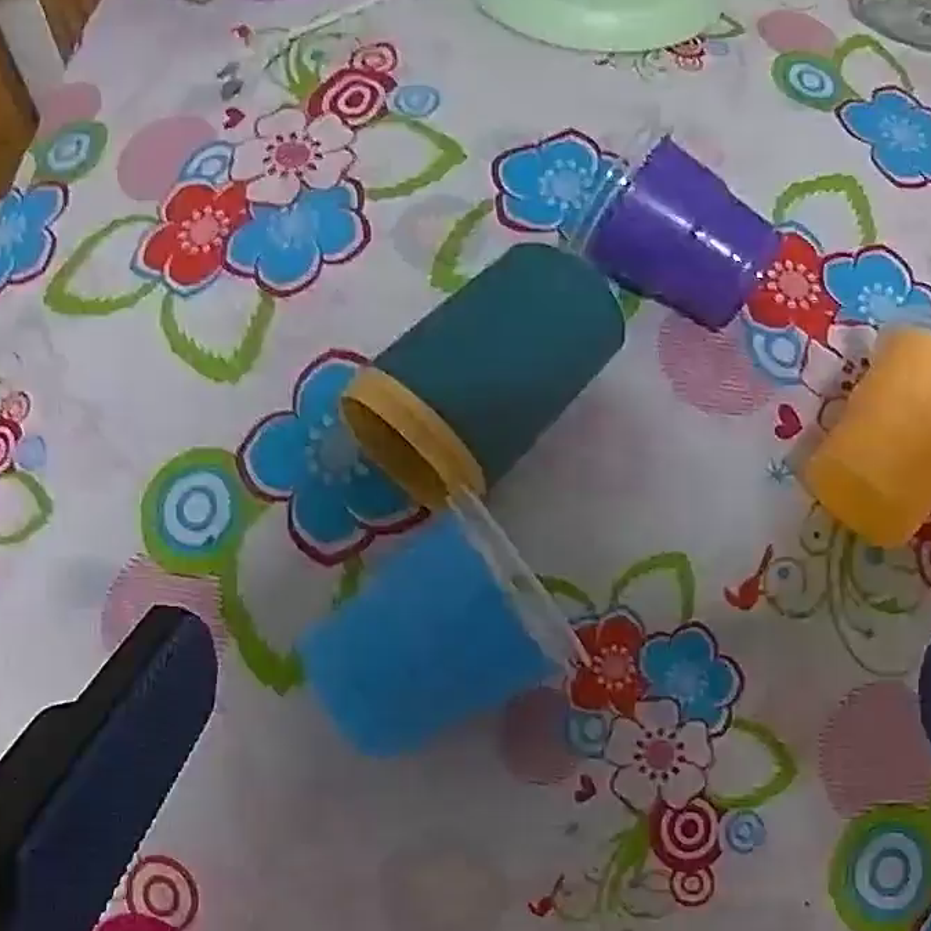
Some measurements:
In a y-up frame laid over the photo, is the y component of the offset vector from the purple cup at (x=658, y=227) toward the blue cup at (x=450, y=626) positive or negative? negative
Which half of the picture (left or right) would you mask so that the purple cup at (x=658, y=227) stays visible? left
If a finger tracing straight across the picture must touch the blue cup at (x=450, y=626) before the purple cup at (x=658, y=227), does it start from the right or left? left
